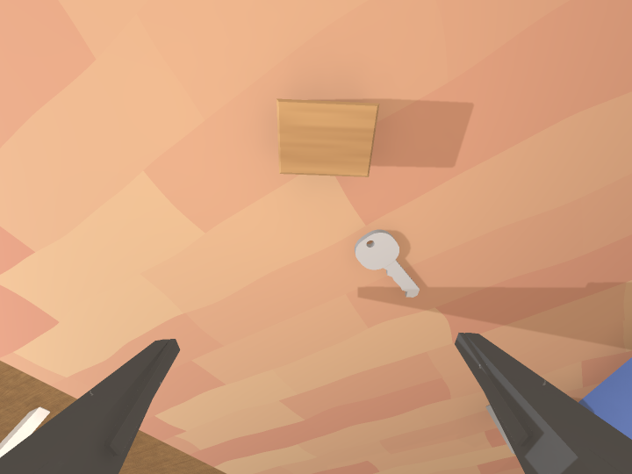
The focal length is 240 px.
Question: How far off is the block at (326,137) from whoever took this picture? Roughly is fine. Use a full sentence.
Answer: The estimated depth of the block at (326,137) from the camera is 8 centimetres.

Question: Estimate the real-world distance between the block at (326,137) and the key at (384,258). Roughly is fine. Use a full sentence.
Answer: Measured in 3D, the distance from the block at (326,137) to the key at (384,258) is 7 centimetres.

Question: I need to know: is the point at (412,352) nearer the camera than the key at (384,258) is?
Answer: Nope.

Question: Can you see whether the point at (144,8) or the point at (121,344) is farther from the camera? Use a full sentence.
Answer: Between the point at (144,8) and the point at (121,344), the one lying at greater depth is the point at (121,344).

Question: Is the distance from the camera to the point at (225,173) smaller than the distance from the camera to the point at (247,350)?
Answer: Yep.

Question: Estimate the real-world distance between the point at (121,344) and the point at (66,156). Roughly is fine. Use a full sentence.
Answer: From the point at (121,344) to the point at (66,156) it is 12 centimetres.

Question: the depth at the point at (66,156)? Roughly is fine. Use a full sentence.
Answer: Along the camera's viewing axis, the point at (66,156) is 10 centimetres out.

